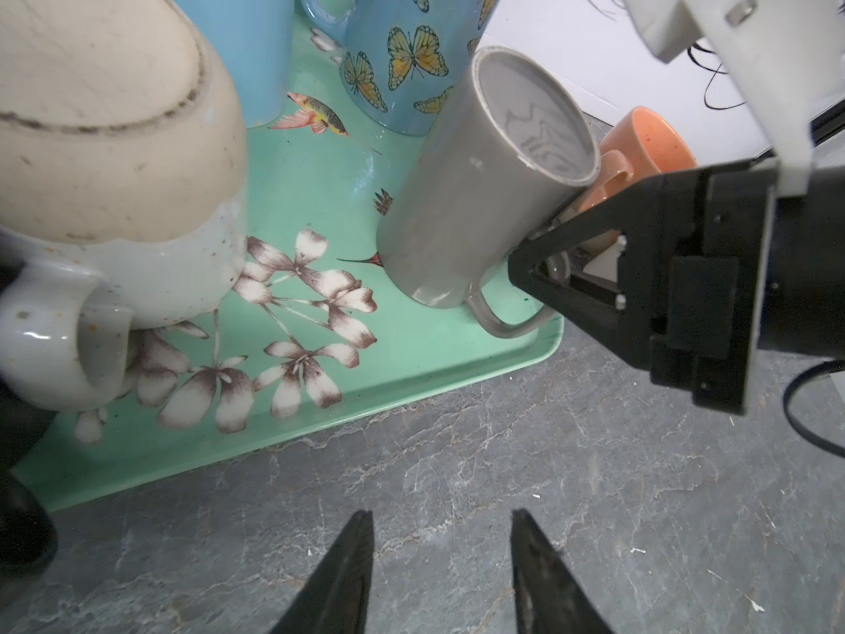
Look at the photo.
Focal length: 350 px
In the image, the handle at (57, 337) is, relative to the mug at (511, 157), on the left.
toward the green tray at (317, 177), the camera-relative depth direction for the mug: farther
The horizontal direction the handle must move in the image to reach the green tray at (317, 177) is right.
